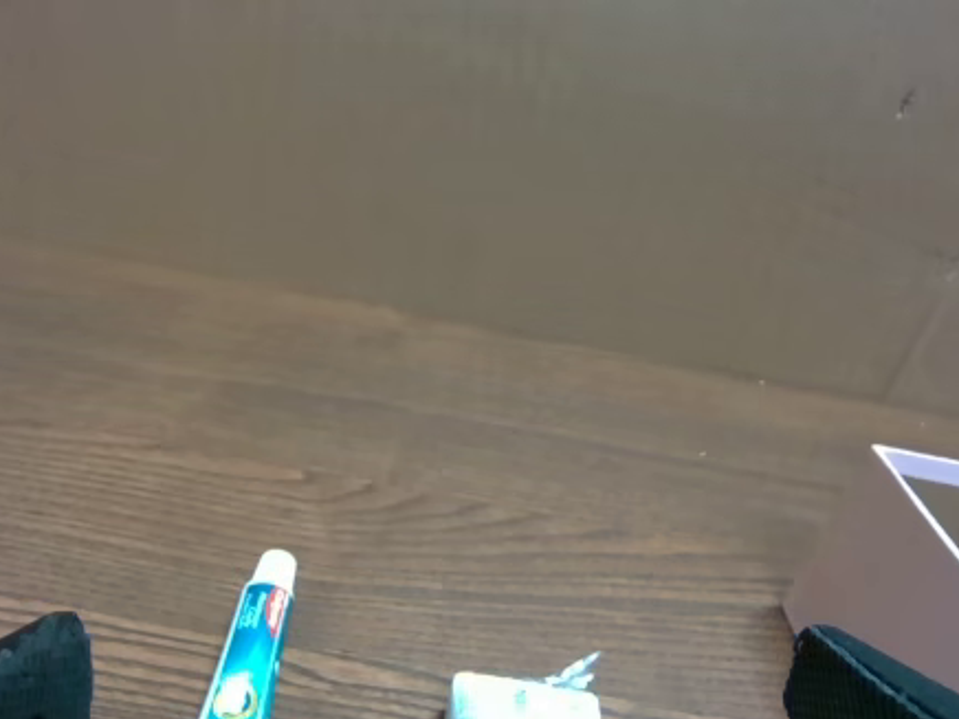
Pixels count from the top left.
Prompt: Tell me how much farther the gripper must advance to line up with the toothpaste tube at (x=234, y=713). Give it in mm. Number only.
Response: 104

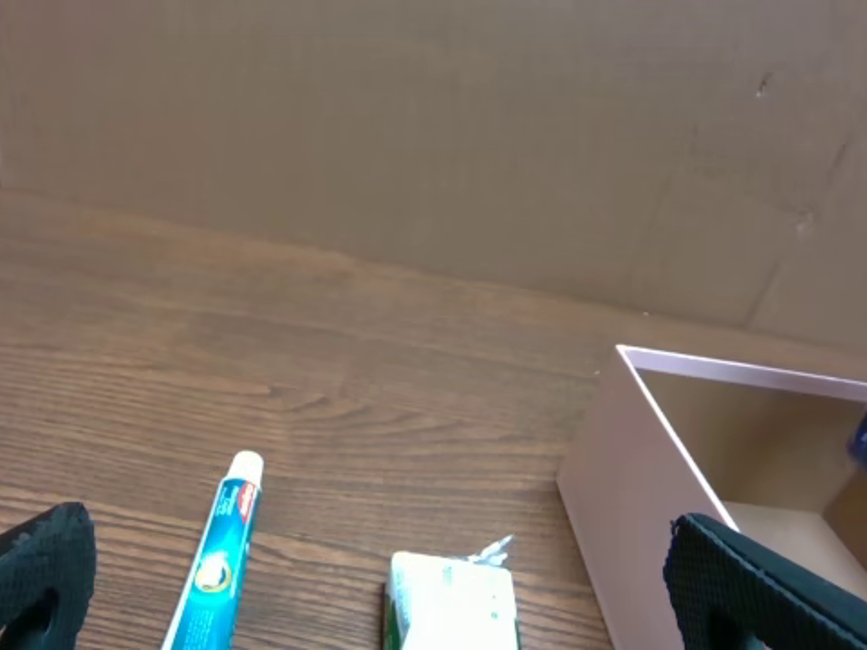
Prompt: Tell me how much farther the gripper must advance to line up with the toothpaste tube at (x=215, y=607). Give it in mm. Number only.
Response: 95

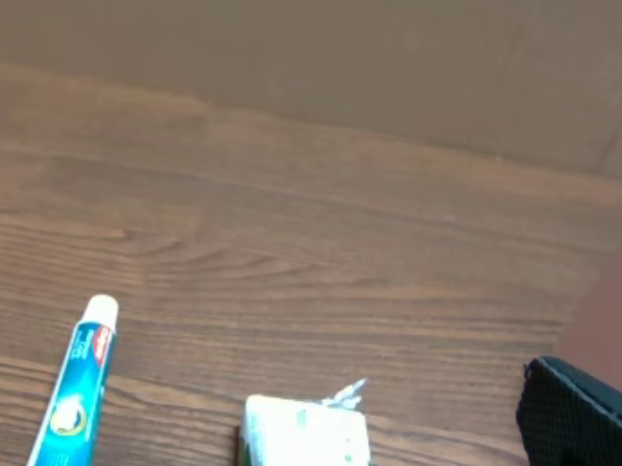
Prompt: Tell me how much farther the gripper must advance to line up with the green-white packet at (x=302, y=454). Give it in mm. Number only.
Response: 97

